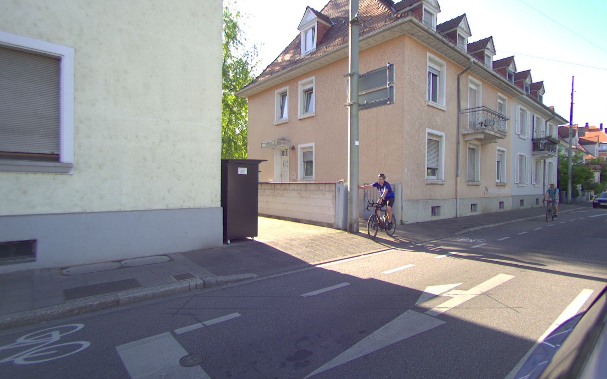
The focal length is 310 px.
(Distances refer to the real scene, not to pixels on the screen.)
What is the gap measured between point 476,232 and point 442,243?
309cm

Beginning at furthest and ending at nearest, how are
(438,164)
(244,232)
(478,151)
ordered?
(478,151) → (438,164) → (244,232)

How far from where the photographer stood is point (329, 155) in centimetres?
1520

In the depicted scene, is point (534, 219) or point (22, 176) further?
point (534, 219)

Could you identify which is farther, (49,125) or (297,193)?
(297,193)

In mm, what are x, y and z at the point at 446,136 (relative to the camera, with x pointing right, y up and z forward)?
(6677, 2157, 14263)

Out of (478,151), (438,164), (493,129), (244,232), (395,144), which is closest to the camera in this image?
(244,232)

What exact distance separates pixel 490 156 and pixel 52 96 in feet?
63.8

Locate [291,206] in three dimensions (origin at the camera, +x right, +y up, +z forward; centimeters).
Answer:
(-29, -74, 1190)

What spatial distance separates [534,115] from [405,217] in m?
18.4

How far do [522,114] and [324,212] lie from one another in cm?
1860

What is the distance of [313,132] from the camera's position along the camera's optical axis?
15996mm

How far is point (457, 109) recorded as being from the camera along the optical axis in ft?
49.3

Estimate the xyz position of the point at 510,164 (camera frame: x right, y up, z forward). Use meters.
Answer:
(13.38, 1.30, 19.93)

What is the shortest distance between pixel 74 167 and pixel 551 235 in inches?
516

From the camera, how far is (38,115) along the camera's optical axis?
17.2 ft

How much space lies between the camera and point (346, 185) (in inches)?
391

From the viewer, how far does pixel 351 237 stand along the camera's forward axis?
28.6ft

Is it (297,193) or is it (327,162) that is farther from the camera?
(327,162)

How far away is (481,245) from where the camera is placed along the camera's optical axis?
831 centimetres

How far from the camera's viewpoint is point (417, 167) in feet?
41.8

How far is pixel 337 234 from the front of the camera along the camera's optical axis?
8878mm

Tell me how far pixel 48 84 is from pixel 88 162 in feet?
4.53
